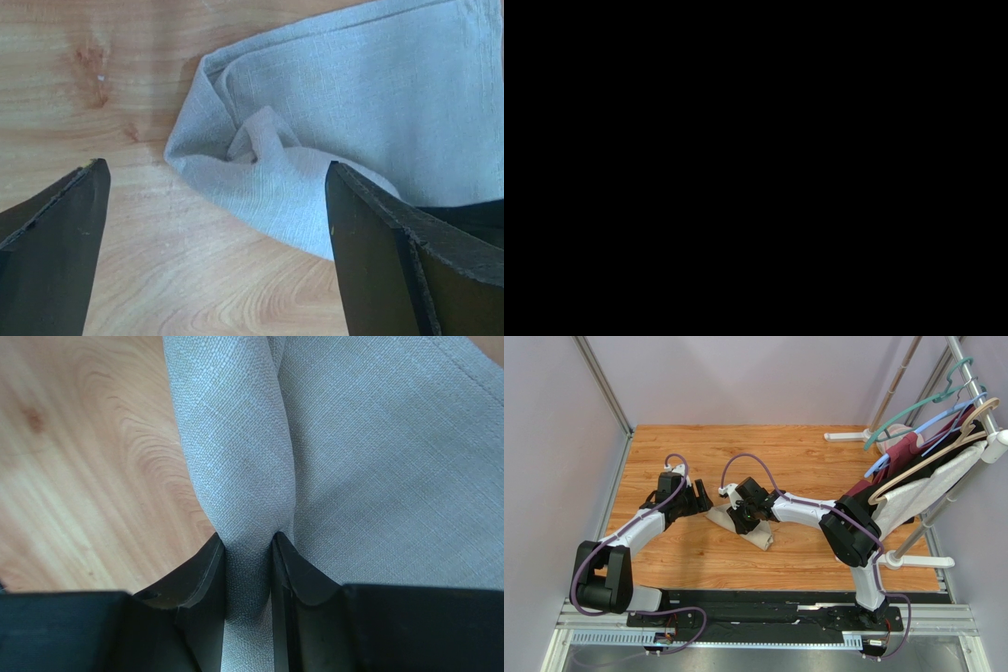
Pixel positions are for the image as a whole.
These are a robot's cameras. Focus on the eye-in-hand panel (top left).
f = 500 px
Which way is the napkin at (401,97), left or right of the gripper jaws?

Right for the napkin at (401,97).

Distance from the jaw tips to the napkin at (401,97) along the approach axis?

9.1cm ahead.

